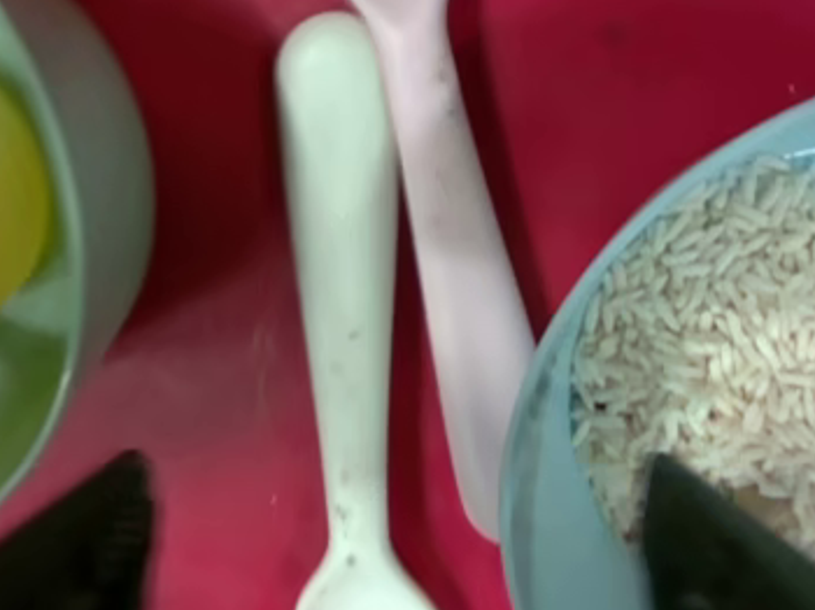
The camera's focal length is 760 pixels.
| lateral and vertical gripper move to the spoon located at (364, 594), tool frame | 0.6 centimetres left; 6.5 centimetres down. |
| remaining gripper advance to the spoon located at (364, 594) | 3.6 centimetres. |
